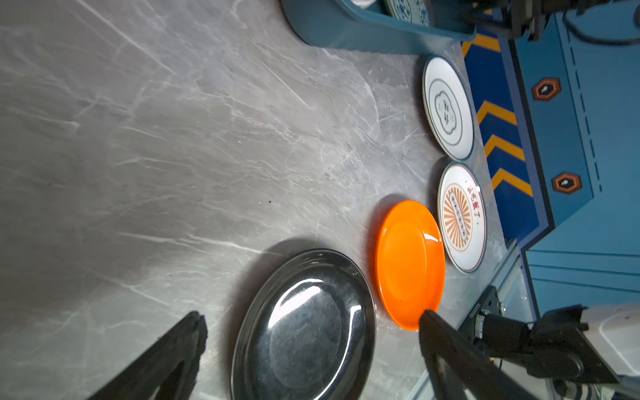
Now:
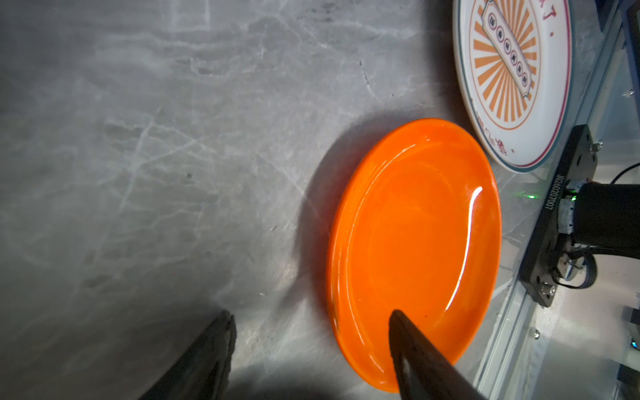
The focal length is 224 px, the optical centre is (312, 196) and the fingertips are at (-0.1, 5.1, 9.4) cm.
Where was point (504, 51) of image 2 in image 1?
[456, 214]
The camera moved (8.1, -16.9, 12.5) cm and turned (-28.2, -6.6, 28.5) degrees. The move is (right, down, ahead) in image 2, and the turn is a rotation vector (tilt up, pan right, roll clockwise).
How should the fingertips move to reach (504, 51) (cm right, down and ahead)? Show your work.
Match in image 1: (456, 214)
Lens distortion: small, but non-square pixels can throw off triangulation
Depth ~ 17.9 cm
Right of the camera ~ 15.5 cm
Down from the camera ~ -10.8 cm
From the fingertips = (right, down, depth) - fingertips = (15.5, -10.8, 17.9) - (-0.1, 5.1, 9.4) = (15.6, -15.9, 8.5) cm
Is that point where the fingertips would close? no
